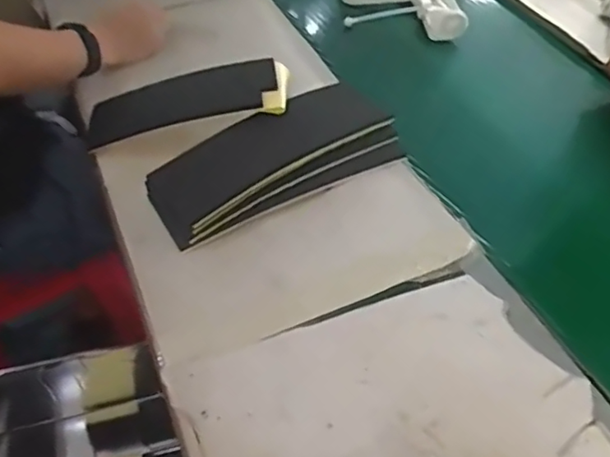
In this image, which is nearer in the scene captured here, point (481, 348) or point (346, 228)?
point (481, 348)

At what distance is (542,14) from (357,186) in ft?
2.075

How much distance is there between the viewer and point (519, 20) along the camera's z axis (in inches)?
40.74

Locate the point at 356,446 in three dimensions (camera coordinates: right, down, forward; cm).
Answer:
(4.2, 17.8, 46.9)

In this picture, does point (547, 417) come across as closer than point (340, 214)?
Yes

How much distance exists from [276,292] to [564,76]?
0.755 metres

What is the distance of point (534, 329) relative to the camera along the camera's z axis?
54.3cm

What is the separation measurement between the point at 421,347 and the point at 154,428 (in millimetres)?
819

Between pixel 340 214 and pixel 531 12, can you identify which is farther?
pixel 531 12

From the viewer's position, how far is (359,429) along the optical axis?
0.480 meters

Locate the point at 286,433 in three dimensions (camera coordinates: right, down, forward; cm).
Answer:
(-1.5, 17.1, 48.1)

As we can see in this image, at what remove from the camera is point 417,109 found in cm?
107.6

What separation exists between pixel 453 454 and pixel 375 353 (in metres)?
0.105

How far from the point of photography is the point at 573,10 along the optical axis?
3.397 feet

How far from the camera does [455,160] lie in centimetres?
111.4

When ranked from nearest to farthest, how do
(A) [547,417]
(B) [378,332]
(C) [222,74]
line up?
(A) [547,417], (B) [378,332], (C) [222,74]

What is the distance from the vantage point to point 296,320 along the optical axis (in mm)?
553

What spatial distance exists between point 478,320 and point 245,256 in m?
0.244

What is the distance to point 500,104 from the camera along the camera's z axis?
1.077 metres

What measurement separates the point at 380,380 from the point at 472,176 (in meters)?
0.704

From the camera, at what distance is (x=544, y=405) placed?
494mm

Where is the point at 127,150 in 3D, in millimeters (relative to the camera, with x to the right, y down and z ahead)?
(-208, -92, 678)

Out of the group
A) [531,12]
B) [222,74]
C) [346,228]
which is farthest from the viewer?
[531,12]
